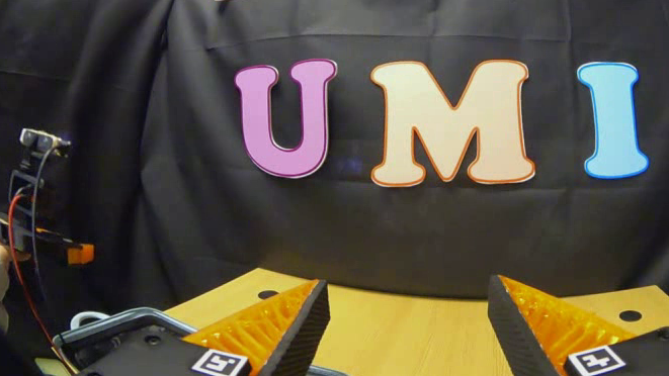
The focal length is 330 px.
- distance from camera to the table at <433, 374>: 485 mm.
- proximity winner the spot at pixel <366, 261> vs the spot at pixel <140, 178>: The spot at pixel <366, 261>.
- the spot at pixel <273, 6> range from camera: 798 mm.
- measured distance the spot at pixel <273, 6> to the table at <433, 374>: 1088 mm.
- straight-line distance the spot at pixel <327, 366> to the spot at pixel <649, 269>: 841 mm.
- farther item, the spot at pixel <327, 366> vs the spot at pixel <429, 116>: The spot at pixel <429, 116>.
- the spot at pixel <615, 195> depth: 540 mm.
